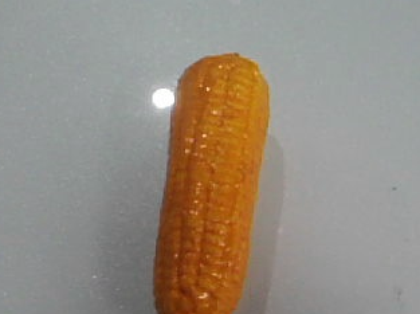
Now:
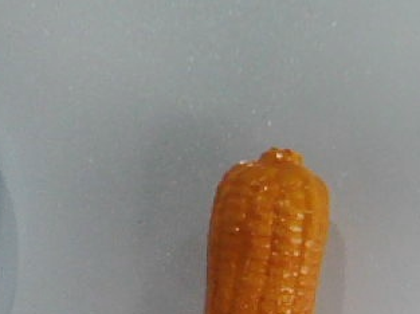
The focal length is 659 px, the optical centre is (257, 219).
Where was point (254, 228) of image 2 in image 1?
[211, 91]
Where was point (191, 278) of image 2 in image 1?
[153, 176]
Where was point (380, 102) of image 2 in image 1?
[309, 45]
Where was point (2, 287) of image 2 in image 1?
out of view
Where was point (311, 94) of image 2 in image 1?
[255, 39]
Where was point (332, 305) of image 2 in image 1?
[275, 193]
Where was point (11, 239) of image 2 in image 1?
out of view
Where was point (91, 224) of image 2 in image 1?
[66, 136]
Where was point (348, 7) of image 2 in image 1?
out of view
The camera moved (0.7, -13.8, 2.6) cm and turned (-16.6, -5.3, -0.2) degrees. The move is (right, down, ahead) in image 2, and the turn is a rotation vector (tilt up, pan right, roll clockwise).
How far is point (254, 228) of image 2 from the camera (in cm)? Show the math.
Match in image 1: (211, 91)
Lens distortion: small
Corrected for the turn = (211, 91) rotated by (16.6, 5.3, 0.2) degrees = (272, -125)
Parallax in y = -125 − 228 = -353 px
Pixels from centre = -125 − 219 = -344 px
Depth = (focal length × move down − pixels from centre × move ahead) ÷ parallax = (659 × (-13.8) − (-344) × 2.6) ÷ (-353) = (-9094.2 − (-894.4)) ÷ (-353) = -8199.8 ÷ (-353) = 23.2 cm
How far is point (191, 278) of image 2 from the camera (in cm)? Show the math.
Match in image 1: (153, 176)
Lens distortion: small
Corrected for the turn = (153, 176) rotated by (16.6, 5.3, 0.2) degrees = (211, -24)
Parallax in y = -24 − 278 = -302 px
Pixels from centre = -24 − 219 = -243 px
Depth = (focal length × move down − pixels from centre × move ahead) ÷ parallax = (659 × (-13.8) − (-243) × 2.6) ÷ (-302) = (-9094.2 − (-631.8)) ÷ (-302) = -8462.4 ÷ (-302) = 28.0 cm
